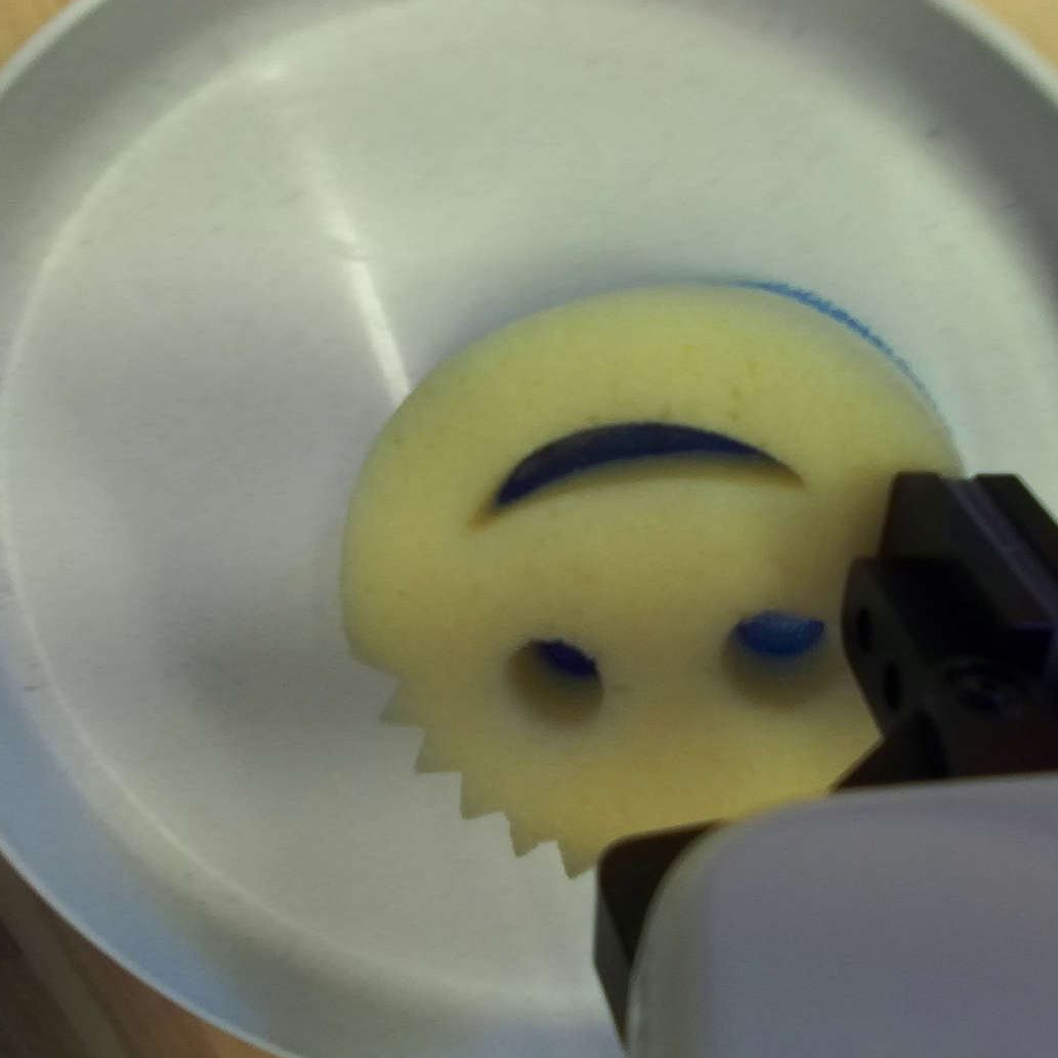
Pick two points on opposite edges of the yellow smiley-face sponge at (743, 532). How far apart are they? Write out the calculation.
Actual span ≈ 9.4 cm
Opposite edges: (360, 659), (957, 462)
Apparent span = √((957 - 360)² + (659 - 462)²) = 629 px
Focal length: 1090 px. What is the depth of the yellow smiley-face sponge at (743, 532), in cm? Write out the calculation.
Distance = focal length · actual span / apparent span = 1090 · 9.4 / 629 = 16.3 cm
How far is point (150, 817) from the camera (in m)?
0.254
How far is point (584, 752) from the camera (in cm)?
17.9
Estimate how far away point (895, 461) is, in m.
0.153
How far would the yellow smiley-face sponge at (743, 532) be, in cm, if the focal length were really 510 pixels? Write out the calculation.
Distance = focal length · actual span / apparent span = 510 · 9.4 / 629 = 7.6 cm
